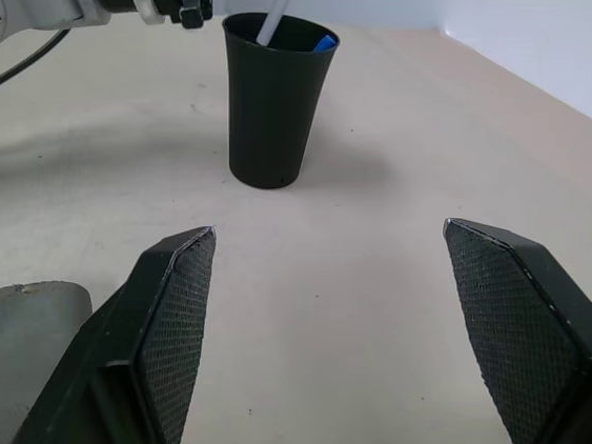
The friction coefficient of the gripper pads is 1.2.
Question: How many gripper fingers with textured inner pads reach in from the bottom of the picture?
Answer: There are two gripper fingers with textured pads.

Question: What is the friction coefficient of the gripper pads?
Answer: The friction coefficient of the gripper pads is 1.2.

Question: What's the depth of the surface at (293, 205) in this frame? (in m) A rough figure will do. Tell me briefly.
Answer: Somewhere near 0.30 metres.

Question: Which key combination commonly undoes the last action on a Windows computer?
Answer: Ctrl+Z commonly undoes the last action on a Windows computer.

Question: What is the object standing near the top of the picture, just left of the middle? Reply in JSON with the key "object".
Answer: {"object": "black cup"}

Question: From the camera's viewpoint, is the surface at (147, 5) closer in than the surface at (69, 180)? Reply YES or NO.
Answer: YES.

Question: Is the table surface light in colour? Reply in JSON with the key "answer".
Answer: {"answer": "yes"}

